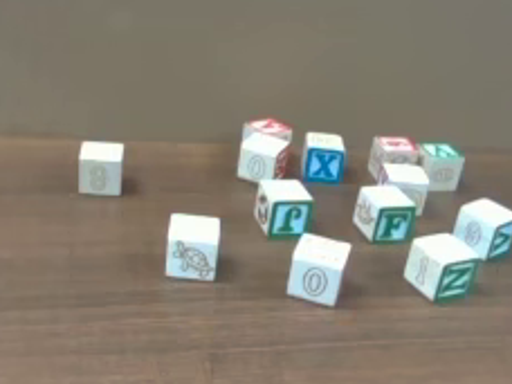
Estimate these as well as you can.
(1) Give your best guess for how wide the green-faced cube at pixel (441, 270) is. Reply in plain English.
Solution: Side to side, the width of the green-faced cube at pixel (441, 270) is about 3.9 cm.
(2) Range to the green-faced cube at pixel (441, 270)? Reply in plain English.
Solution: The green-faced cube at pixel (441, 270) lies at roughly 44.7 cm from the camera.
